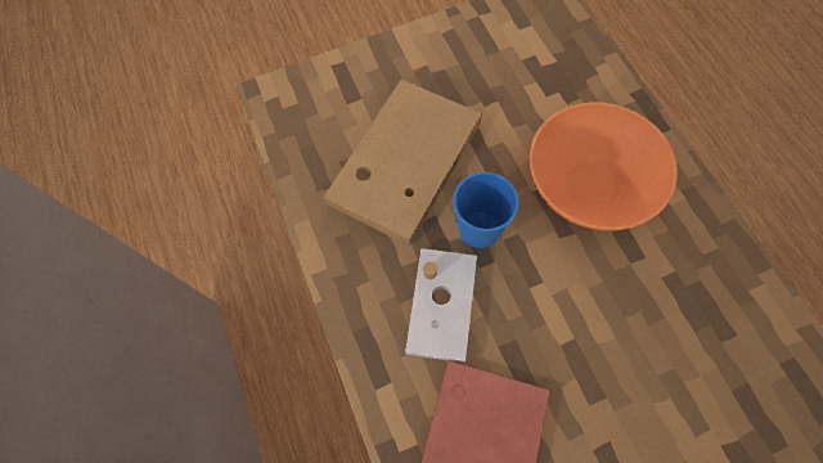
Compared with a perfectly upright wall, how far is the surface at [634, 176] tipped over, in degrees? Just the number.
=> 53
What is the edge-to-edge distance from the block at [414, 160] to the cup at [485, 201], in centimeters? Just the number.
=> 3.8
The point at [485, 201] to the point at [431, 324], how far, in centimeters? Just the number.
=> 16.3
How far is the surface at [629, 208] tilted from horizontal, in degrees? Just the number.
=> 40
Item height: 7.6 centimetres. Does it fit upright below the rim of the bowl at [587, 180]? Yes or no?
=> No
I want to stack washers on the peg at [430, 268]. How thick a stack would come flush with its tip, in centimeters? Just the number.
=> 1.8
